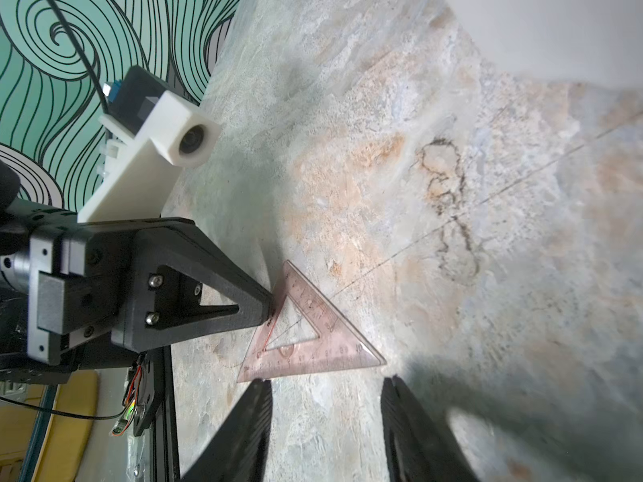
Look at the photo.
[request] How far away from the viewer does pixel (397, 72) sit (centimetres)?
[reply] Approx. 13.2 centimetres
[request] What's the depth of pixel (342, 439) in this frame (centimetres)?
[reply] Approx. 11.2 centimetres
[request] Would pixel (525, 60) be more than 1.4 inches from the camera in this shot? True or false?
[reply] True
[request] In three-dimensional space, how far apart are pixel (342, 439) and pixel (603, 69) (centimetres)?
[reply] Approx. 14.1 centimetres
